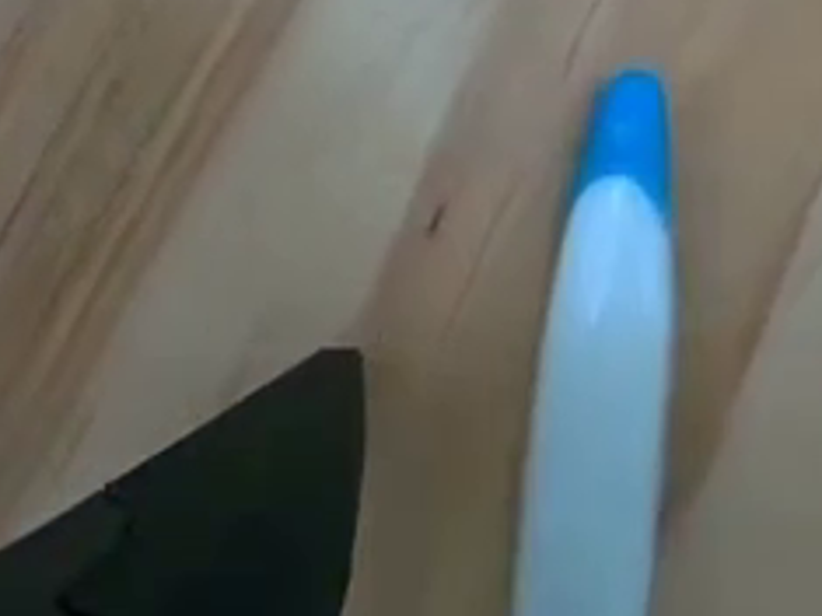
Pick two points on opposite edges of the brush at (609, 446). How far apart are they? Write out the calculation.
True span ≈ 1.4 cm
Edge pixels: (534, 438), (666, 453)
Span in the image = sqrt((666 - 534)^2 + (453 - 438)^2) = 133 px
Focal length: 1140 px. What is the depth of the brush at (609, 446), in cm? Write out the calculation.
Distance = focal length * true span / span in the image = 1140 * 1.4 / 133 = 12.0 cm
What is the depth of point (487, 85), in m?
0.114
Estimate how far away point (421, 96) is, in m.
0.112
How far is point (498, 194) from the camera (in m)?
0.116
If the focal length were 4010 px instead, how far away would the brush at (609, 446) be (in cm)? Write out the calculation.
Distance = focal length * true span / span in the image = 4010 * 1.4 / 133 = 42.2 cm
